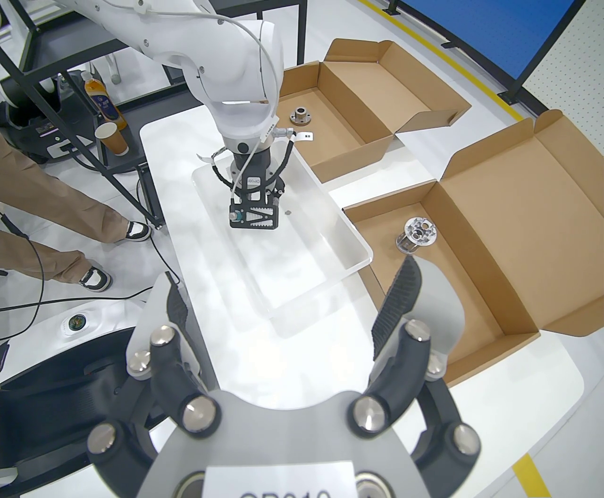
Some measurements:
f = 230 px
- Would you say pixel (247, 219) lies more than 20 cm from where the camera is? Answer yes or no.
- Yes.
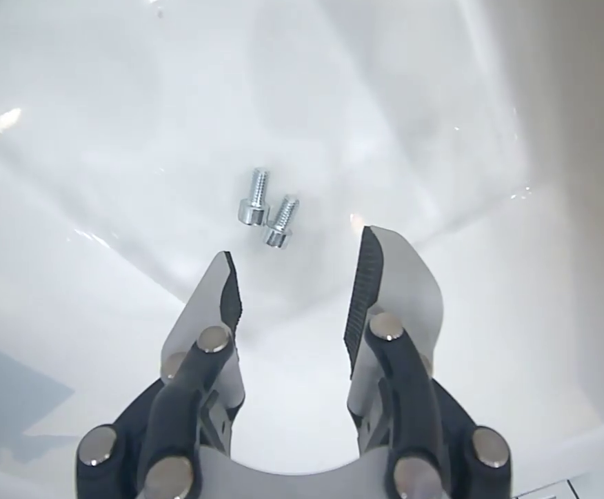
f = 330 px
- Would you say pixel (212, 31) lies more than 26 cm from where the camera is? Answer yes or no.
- No.
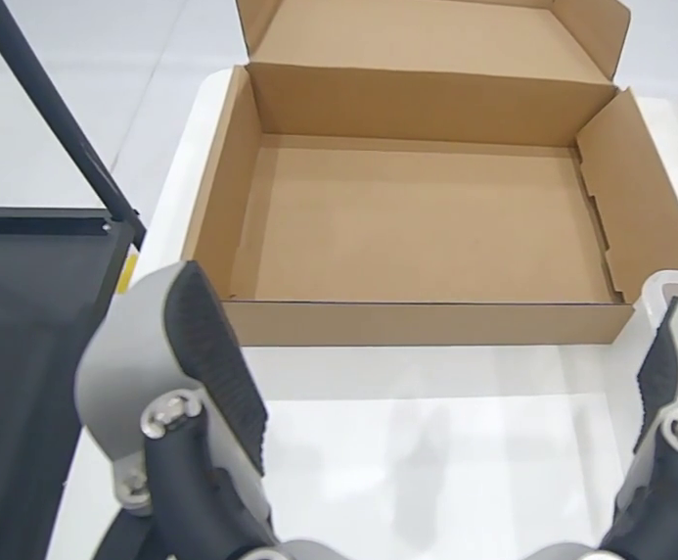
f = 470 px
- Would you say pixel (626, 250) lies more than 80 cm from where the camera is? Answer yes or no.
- No.
